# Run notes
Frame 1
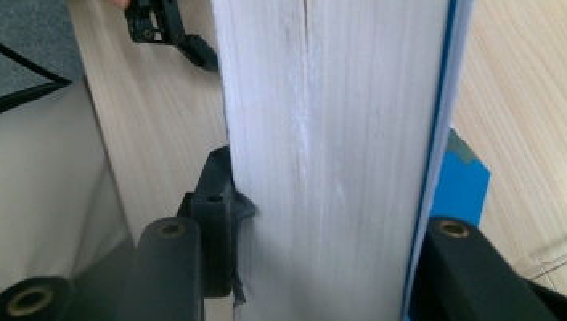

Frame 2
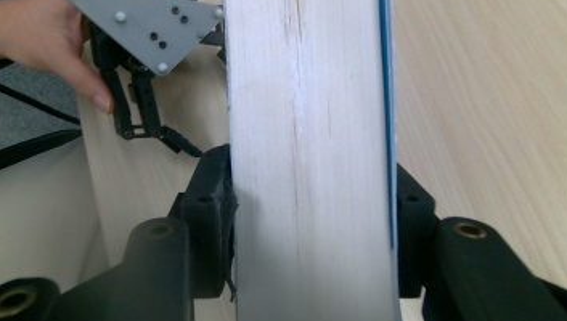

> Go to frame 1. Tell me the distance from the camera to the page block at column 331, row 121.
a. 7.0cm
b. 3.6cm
a.
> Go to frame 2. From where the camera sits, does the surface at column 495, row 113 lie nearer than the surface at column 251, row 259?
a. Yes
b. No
b.
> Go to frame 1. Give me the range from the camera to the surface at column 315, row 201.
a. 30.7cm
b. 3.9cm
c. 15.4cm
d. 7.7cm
d.
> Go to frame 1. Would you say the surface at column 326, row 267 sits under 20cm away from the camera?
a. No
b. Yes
b.
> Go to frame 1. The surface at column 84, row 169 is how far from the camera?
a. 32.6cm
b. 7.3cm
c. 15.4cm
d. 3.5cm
a.
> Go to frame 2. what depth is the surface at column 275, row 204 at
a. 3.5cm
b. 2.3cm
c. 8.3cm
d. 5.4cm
c.
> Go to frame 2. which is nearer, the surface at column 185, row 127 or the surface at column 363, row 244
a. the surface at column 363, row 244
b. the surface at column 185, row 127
a.
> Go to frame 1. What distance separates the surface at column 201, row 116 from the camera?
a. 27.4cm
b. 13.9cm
a.
